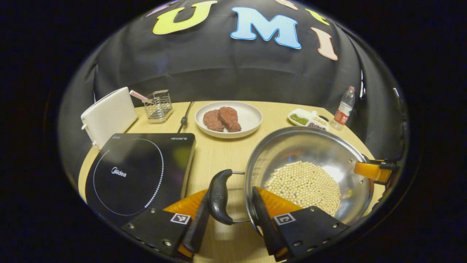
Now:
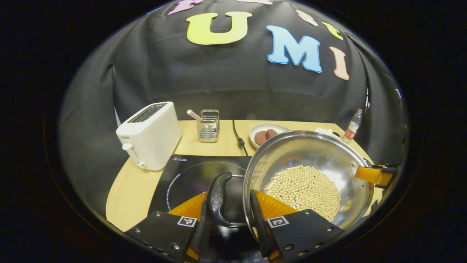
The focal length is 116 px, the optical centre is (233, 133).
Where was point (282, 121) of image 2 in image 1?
[252, 101]
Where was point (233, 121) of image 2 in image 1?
[193, 102]
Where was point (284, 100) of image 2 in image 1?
[253, 79]
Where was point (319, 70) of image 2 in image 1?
[298, 46]
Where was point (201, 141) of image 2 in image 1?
[150, 122]
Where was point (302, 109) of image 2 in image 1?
[279, 90]
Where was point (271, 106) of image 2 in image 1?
[238, 86]
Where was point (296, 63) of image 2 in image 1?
[266, 38]
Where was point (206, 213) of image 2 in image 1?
on the gripper
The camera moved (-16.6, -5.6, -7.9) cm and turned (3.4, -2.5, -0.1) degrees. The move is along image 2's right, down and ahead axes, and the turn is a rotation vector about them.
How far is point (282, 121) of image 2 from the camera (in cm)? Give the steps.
Same point in image 1: (252, 101)
Lens distortion: too large to triangulate
Depth by eye: about 62.9 cm
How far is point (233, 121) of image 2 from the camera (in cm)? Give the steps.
Same point in image 1: (193, 102)
Lens distortion: too large to triangulate
Depth by eye: about 59.2 cm
